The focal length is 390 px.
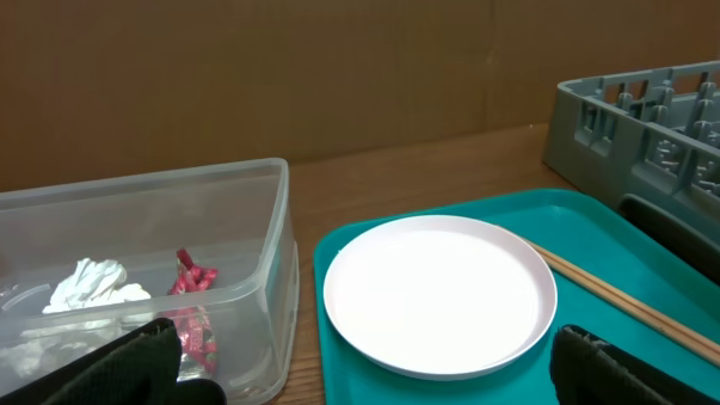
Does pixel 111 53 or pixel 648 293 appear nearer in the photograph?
pixel 648 293

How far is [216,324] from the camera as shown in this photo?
21.9 cm

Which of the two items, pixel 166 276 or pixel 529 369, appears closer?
pixel 529 369

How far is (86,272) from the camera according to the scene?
305 mm

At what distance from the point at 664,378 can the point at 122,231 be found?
0.431 m

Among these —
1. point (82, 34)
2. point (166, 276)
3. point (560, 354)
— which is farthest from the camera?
point (82, 34)

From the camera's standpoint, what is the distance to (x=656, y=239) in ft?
1.163

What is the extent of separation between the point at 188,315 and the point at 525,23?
0.594m

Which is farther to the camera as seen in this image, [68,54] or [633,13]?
[633,13]

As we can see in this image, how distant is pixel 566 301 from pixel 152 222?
0.385 m

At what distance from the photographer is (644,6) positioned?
23.05 inches

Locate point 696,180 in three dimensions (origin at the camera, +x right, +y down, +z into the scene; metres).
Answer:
(0.286, -0.018, 0.320)

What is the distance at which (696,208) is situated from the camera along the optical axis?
315 millimetres

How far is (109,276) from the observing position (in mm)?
315

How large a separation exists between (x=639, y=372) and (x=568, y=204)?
0.398 meters

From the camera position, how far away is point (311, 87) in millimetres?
568

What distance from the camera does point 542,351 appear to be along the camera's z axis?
0.274 m

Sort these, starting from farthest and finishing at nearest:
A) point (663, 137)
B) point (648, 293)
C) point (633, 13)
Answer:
point (633, 13)
point (663, 137)
point (648, 293)

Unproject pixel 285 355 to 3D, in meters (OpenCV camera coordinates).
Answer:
(-0.054, 0.111, 0.283)

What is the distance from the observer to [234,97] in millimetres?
561

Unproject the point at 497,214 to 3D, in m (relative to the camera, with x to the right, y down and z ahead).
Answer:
(0.153, 0.013, 0.427)

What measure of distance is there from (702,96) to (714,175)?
0.288 meters

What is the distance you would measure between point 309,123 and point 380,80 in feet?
0.408
